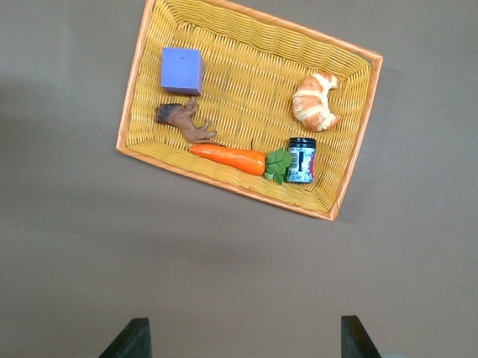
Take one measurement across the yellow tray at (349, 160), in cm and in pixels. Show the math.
True size ≈ 39.5 cm
Edge pixels: (132, 64), (362, 139)
Size in pixels = sqrt((362 - 132)^2 + (139 - 64)^2) = 242 px
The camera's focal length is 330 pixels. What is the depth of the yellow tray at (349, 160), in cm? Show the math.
Depth = focal length * true size / size in pixels = 330 * 39.5 / 242 = 53.9 cm
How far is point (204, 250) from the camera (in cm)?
61.7
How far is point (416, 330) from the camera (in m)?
0.646
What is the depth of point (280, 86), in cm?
59.3
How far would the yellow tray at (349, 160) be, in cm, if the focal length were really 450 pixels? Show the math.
Depth = focal length * true size / size in pixels = 450 * 39.5 / 242 = 73.5 cm
